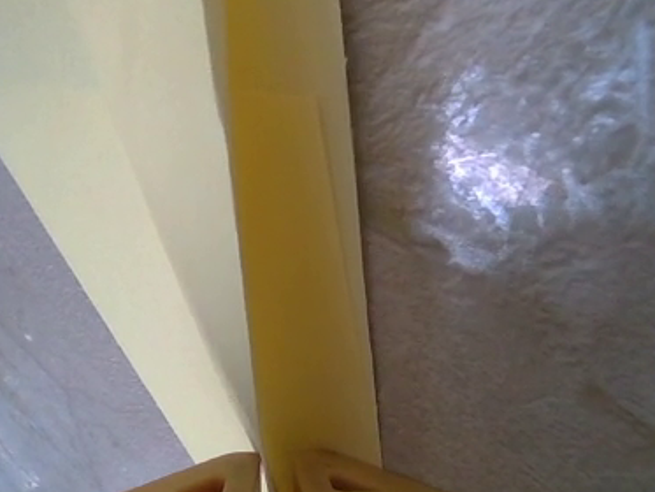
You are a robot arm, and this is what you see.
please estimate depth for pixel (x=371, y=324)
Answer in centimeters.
I'd say 7.4cm.
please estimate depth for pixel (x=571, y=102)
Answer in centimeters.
I'd say 5.1cm.
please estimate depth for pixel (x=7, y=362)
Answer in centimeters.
I'd say 16.9cm.
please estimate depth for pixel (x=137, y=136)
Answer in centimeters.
I'd say 8.7cm.
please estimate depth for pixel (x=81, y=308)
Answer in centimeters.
I'd say 12.4cm.
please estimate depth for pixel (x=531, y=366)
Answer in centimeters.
I'd say 6.3cm.
